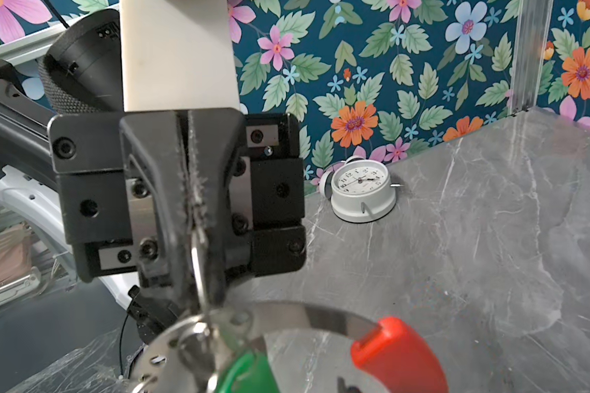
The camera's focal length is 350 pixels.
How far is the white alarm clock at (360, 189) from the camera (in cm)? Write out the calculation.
Real span ≈ 11.1 cm
Endpoints: (332, 207), (388, 173)
Span in pixels = √((388 − 332)² + (207 − 173)²) = 66 px
Distance from the camera = focal length × real span ÷ span in pixels = 350 × 11.1 ÷ 66 = 58.9 cm
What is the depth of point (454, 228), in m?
0.541
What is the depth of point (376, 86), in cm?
71.1
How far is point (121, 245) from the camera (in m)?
0.154
